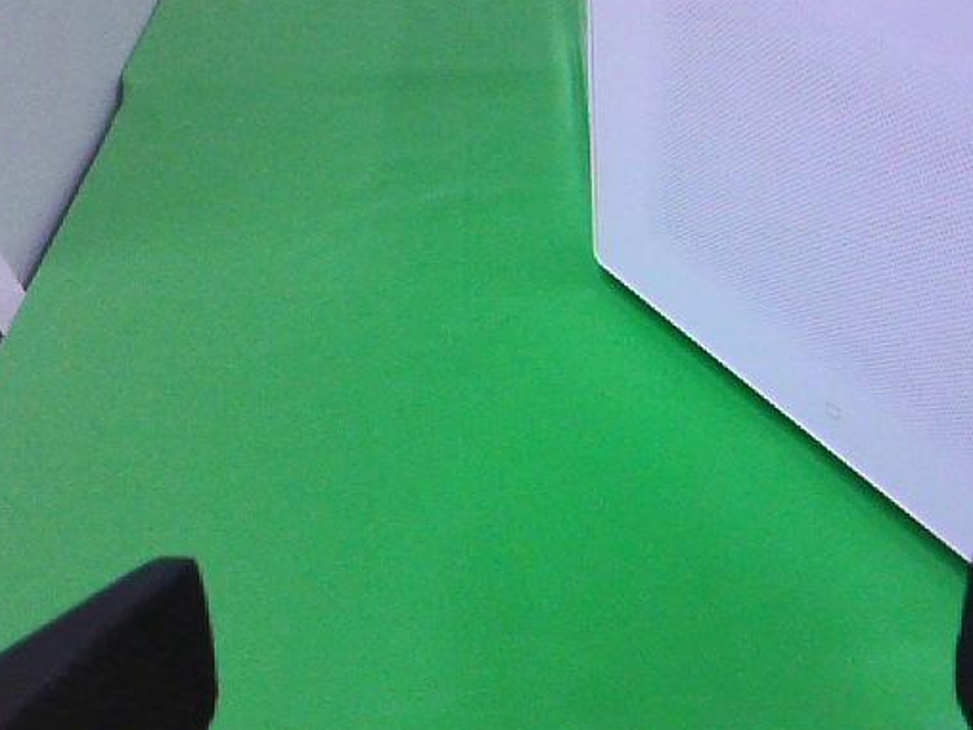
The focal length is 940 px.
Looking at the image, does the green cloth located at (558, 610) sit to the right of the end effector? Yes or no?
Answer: no
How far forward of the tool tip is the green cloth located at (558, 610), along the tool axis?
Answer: 0.246 meters from the fingertips.
